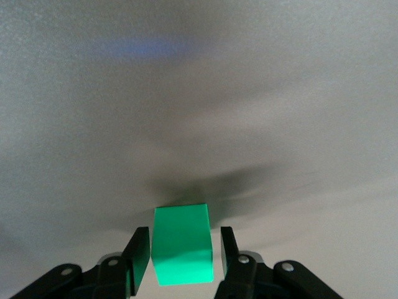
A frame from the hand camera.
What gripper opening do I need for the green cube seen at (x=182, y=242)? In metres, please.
0.035 metres.

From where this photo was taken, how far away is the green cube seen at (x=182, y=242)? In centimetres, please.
14.1 centimetres.

